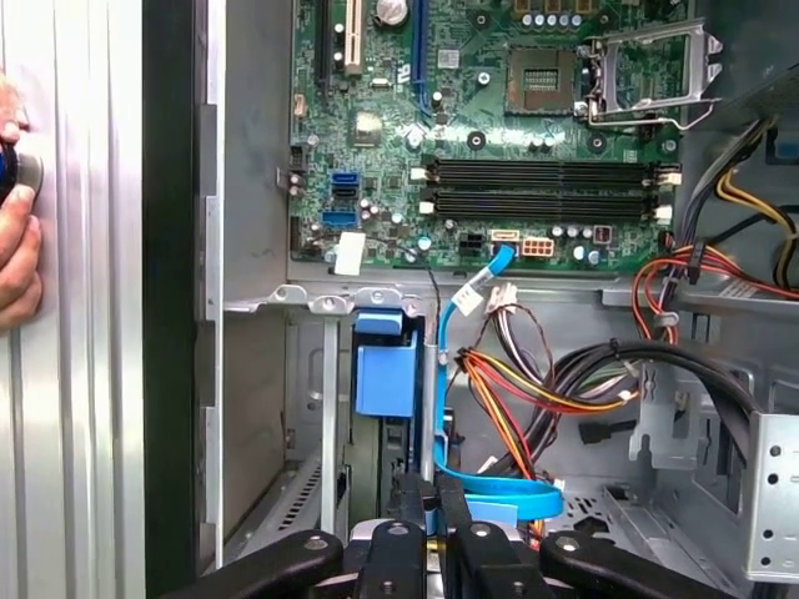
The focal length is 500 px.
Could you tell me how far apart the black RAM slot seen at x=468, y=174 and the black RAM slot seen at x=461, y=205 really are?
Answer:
0.020 m.
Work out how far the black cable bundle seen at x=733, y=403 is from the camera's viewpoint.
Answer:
0.225 m.
